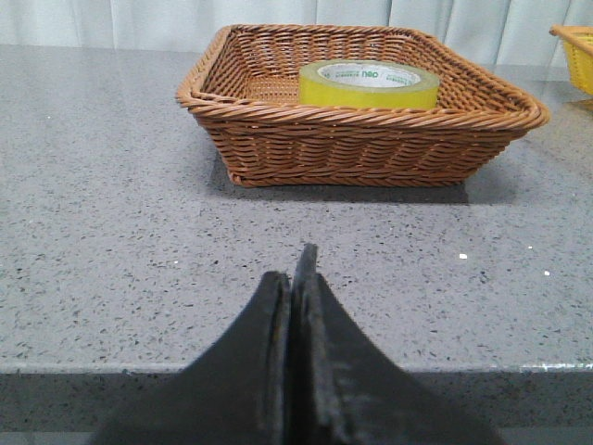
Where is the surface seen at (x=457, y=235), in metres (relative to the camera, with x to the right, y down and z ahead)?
(0.097, 0.020, 0.278)

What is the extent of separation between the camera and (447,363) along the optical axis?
189mm

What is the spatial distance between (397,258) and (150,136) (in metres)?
0.250

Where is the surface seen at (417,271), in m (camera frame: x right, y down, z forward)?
(0.064, 0.037, 0.244)

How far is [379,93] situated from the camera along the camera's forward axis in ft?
1.026

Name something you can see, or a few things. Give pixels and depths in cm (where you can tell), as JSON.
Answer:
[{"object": "tape", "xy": [370, 83]}, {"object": "brown basket", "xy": [358, 149], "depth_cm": 29.0}]

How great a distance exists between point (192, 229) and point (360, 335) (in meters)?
0.201

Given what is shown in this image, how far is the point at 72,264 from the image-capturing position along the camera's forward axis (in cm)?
23.5

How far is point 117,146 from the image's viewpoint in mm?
375

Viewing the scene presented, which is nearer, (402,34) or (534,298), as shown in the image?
(534,298)

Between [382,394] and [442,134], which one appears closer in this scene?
[382,394]

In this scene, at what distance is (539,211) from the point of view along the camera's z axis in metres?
0.309

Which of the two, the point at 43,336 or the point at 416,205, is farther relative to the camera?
the point at 416,205

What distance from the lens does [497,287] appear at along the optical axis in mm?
234

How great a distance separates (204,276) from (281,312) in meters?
0.141

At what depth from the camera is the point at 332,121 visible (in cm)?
26.6

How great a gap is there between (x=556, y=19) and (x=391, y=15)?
0.876 feet

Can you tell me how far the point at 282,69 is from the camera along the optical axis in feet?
1.849
